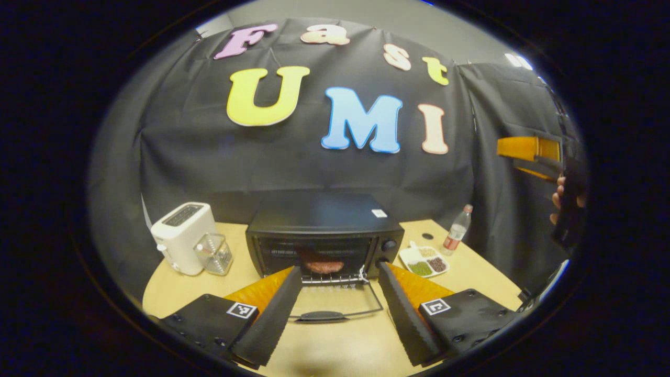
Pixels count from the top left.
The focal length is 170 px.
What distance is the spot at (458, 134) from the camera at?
740 millimeters.

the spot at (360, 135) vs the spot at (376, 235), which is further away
The spot at (360, 135).

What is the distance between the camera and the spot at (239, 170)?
572 millimeters.

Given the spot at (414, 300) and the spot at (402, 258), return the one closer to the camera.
The spot at (414, 300).

